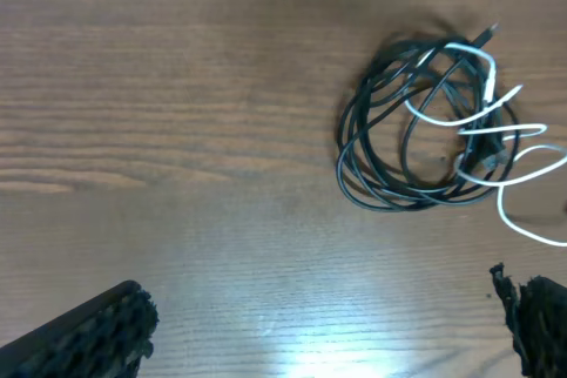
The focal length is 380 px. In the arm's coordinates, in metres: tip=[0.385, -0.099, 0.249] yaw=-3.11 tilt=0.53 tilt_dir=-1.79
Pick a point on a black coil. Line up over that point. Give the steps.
Black coil: at (378, 182)
Going straight down, the gripper lands at: (294, 219)
Error right in the picture ≈ 0.077 m
Error up in the picture ≈ 0.035 m
Picture right, in the arm's axes = (cos(yaw), sin(yaw)) = (cos(-3.11), sin(-3.11)) = (-1.000, -0.032)
Picture up, in the arm's axes = (-sin(yaw), cos(yaw)) = (0.032, -1.000)
Move = error right * picture right + error up * picture up = 0.077 * (-1.000, -0.032) + 0.035 * (0.032, -1.000) = (-0.076, -0.037) m
Goal = tip + move = (0.385, -0.099) + (-0.076, -0.037) = (0.309, -0.136) m
Length of the move = sqrt((-0.076)^2 + (-0.037)^2) = 0.085 m
Already lined up (within 0.02 m)? 0.085 >= 0.02, so no
